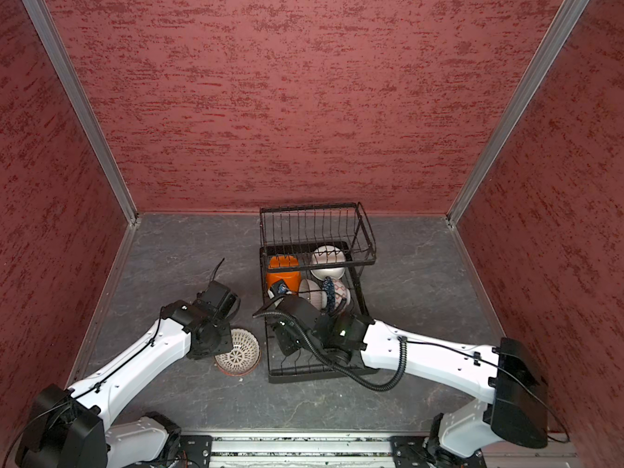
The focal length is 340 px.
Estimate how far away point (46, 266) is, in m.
0.816
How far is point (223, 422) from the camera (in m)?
0.799
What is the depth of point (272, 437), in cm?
78.4
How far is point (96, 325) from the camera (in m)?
1.004
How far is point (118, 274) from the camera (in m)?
1.098
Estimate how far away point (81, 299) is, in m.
0.963
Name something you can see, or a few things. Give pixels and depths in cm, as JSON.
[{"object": "aluminium mounting rail", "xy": [232, 454], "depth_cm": 76.4}]
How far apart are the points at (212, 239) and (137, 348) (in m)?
0.695
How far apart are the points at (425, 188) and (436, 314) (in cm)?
45.2
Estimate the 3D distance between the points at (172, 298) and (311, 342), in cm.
58.3
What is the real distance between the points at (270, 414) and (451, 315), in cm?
59.3
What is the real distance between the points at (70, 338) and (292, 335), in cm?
66.8
